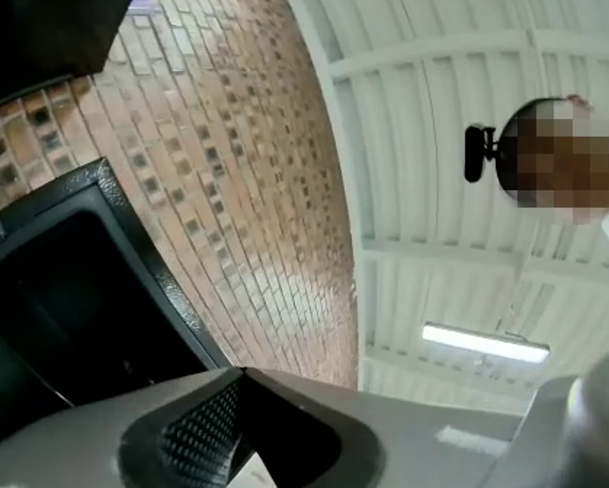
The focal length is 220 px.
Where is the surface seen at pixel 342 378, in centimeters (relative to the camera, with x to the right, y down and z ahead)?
(47.4, 144.7, 221.8)

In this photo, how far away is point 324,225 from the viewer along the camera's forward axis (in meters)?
1.386

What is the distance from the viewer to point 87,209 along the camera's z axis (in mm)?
128

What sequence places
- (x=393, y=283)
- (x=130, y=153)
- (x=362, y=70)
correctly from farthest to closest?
(x=393, y=283) → (x=362, y=70) → (x=130, y=153)

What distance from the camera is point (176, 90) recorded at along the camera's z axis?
520mm

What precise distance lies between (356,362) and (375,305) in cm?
74.9

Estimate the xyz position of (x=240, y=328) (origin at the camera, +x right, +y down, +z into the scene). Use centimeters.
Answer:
(-25.0, 35.1, 82.9)

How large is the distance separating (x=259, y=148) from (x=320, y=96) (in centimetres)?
75.8

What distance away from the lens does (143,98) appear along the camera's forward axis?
1.430 feet

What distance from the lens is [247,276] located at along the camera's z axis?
2.761 ft

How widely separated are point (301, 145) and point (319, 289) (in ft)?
2.799

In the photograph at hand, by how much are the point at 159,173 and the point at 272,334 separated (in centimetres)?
87.0

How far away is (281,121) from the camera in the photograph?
3.142 feet

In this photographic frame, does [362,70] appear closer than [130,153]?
No

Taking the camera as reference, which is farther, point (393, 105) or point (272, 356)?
point (393, 105)

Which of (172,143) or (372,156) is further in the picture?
(372,156)

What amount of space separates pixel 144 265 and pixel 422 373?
11.606 feet

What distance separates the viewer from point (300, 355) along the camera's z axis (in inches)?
51.29

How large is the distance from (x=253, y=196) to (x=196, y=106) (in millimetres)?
385

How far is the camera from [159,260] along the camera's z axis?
0.609 ft

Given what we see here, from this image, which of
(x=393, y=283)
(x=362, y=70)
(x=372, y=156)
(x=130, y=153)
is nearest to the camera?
(x=130, y=153)

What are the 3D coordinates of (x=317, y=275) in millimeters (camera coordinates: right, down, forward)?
(82, 190, 1360)

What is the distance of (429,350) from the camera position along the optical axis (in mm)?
2674
